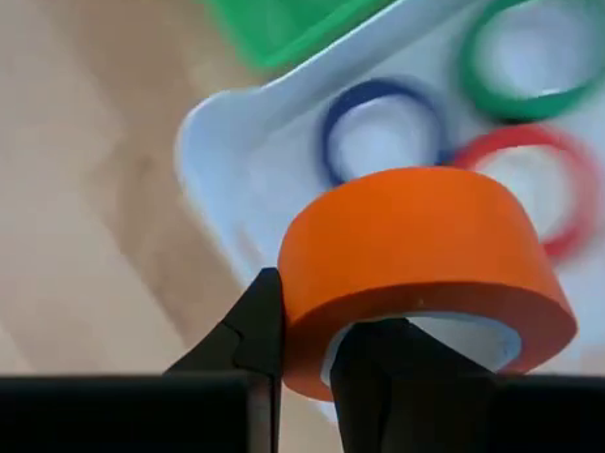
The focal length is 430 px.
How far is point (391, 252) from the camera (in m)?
0.076
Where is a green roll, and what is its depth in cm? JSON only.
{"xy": [523, 94], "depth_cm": 19.5}
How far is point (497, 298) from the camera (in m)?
0.075
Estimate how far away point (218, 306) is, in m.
0.239
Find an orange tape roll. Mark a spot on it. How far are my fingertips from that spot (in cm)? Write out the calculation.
Where the fingertips would meet: pixel (305, 287), depth ~ 10.9 cm
Orange tape roll: pixel (413, 246), depth ~ 7.6 cm
Forward = object depth - fingertip depth = 7.6 - 10.9 = -3.3 cm
Right of the fingertips ~ 1.6 cm
Down from the fingertips ~ -1.3 cm
Straight-line distance = sqrt(forward**2 + right**2 + down**2) = sqrt((-3.3)**2 + 1.6**2 + (-1.3)**2) = 3.9 cm
